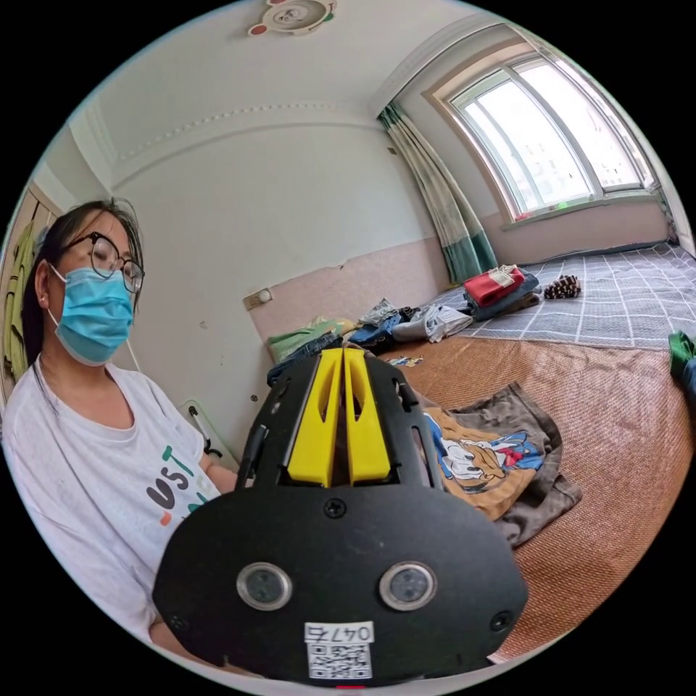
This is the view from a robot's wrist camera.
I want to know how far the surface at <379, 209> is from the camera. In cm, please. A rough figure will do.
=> 204
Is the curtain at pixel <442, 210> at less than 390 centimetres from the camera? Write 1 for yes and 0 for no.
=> 1
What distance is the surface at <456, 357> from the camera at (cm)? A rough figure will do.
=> 83
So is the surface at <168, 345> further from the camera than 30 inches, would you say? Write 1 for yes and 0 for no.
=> 1
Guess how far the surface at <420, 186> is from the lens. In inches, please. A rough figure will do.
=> 83
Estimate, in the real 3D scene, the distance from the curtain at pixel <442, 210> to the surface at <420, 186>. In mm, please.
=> 477
